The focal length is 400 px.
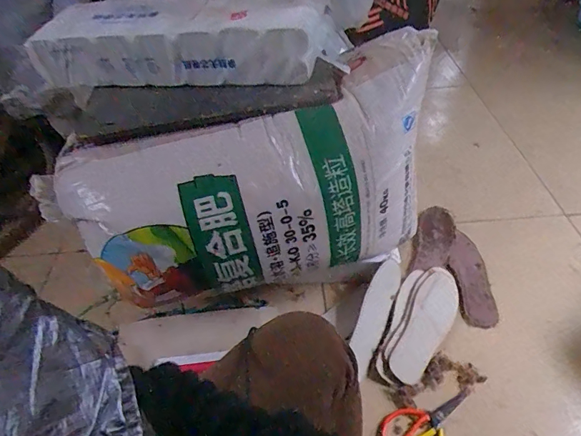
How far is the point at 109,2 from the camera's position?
0.732 meters

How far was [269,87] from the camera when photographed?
0.681 metres

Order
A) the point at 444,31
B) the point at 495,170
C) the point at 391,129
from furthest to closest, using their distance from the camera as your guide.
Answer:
the point at 444,31 → the point at 495,170 → the point at 391,129

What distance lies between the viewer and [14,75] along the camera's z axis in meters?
0.974

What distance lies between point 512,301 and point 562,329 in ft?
0.311

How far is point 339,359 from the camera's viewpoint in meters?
0.546

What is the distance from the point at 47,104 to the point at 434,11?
151.8 centimetres

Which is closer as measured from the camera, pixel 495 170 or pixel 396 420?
pixel 396 420

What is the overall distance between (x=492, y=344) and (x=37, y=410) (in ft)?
2.616

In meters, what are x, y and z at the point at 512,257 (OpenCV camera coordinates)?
(0.500, 0.089, 0.906)

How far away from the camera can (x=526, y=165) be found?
1.144 metres

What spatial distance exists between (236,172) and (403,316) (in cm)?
43.6

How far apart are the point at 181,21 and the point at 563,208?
1003 mm

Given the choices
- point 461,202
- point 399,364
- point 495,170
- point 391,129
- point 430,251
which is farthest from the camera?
point 495,170

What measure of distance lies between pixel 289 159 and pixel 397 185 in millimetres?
197

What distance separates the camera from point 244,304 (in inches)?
32.79

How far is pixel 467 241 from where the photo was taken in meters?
0.943

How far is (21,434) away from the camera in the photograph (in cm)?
14.1

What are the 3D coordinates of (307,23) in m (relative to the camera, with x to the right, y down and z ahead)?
(0.028, -0.319, 0.662)

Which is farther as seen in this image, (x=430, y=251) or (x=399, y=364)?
(x=430, y=251)

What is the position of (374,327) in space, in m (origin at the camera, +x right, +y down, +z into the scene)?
(0.160, 0.209, 0.770)

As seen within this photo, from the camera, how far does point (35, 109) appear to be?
1094mm

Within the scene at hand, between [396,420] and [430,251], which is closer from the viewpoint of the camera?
[396,420]
